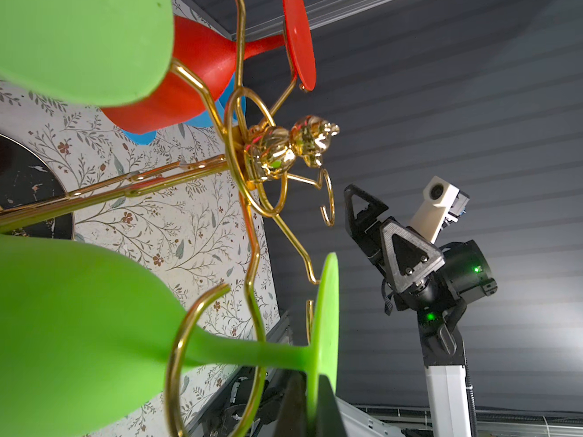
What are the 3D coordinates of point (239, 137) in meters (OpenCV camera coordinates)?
(-0.026, -0.039, 0.156)

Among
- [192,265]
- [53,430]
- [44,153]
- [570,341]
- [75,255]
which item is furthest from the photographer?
[570,341]

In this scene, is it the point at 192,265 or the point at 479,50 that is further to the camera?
the point at 479,50

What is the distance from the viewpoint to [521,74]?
2.067 feet

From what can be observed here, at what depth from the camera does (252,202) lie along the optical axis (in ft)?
0.513

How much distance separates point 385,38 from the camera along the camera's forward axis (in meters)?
0.722

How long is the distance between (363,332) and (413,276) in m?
0.539

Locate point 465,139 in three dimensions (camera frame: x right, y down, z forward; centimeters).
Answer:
(41.3, -17.4, 67.9)

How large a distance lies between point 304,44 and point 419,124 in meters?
0.565

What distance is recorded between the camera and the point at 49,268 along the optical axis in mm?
117

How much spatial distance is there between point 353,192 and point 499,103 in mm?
502

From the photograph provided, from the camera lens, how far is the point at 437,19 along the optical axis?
2.231 ft

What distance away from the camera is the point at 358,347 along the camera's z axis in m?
0.823

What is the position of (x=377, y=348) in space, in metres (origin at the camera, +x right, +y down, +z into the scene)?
(0.242, 0.338, 0.804)

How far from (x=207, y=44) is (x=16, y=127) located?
240 mm

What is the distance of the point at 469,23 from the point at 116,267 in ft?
2.746

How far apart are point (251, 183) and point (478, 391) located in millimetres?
866

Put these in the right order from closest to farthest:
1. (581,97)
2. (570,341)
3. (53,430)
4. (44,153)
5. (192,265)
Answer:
(53,430), (44,153), (192,265), (581,97), (570,341)

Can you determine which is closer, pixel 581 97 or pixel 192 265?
pixel 192 265

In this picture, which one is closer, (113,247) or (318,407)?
(318,407)

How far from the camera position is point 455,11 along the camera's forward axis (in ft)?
2.183

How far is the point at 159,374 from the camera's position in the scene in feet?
0.374

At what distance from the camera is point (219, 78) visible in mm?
246
